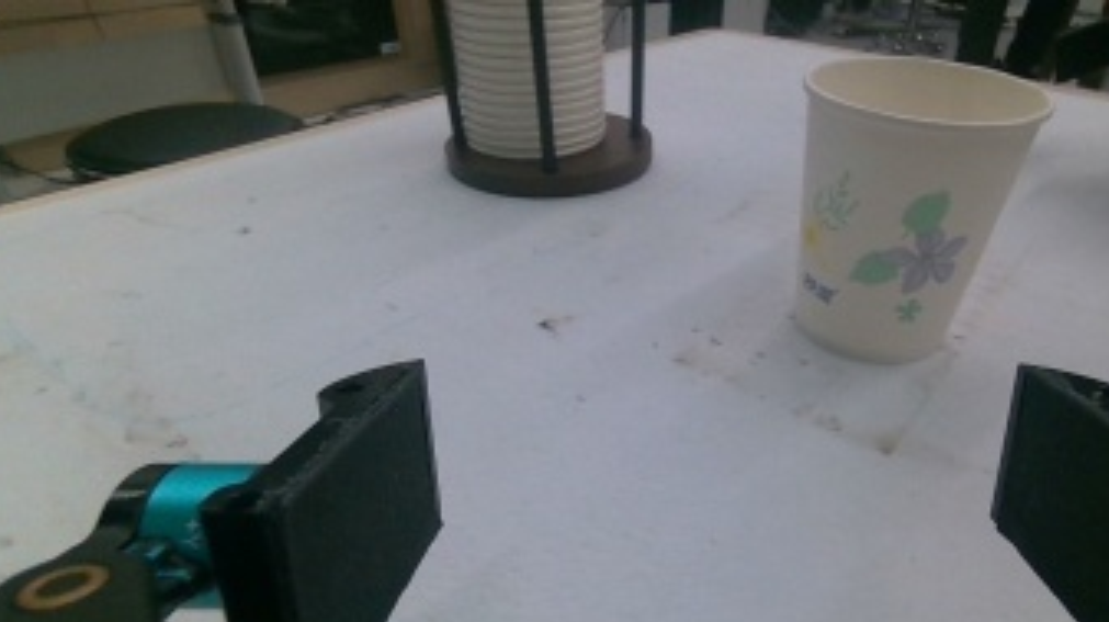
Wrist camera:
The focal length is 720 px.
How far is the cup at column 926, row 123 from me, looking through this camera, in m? Looks like 0.185 m.
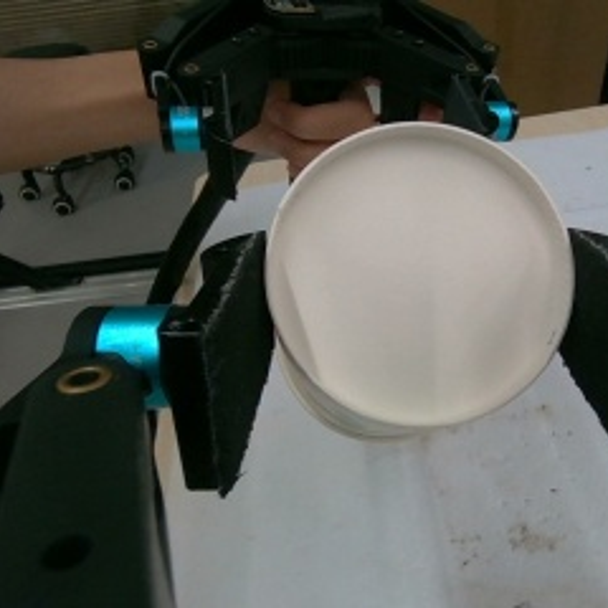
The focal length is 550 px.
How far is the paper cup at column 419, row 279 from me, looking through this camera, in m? Looks like 0.101 m.
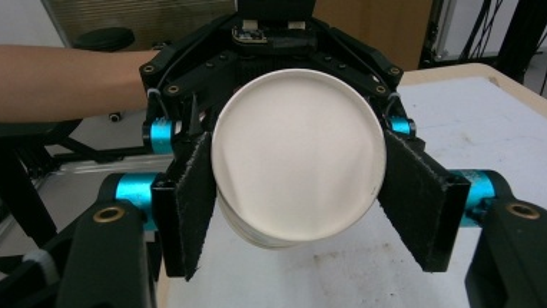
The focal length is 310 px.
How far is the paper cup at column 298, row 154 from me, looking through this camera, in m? Looks like 0.099 m.
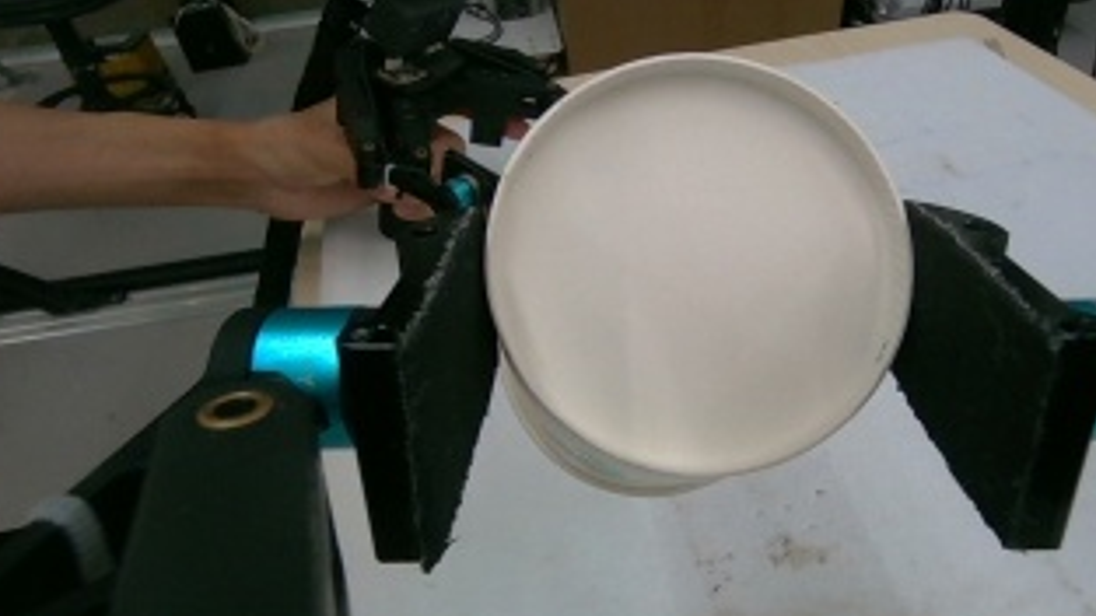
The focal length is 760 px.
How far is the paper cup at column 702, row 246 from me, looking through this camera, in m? Looks like 0.102 m.
